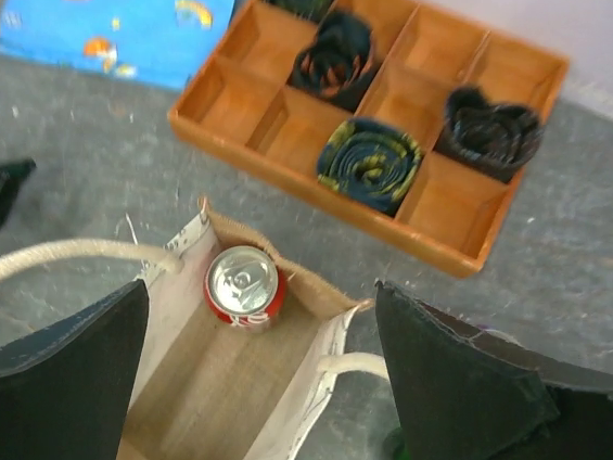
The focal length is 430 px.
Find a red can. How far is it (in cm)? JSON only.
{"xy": [245, 284], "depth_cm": 31.7}
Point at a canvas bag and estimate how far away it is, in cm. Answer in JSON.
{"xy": [228, 400], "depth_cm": 40.3}
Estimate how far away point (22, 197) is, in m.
0.471
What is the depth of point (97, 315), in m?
0.109
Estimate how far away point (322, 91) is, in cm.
42.1
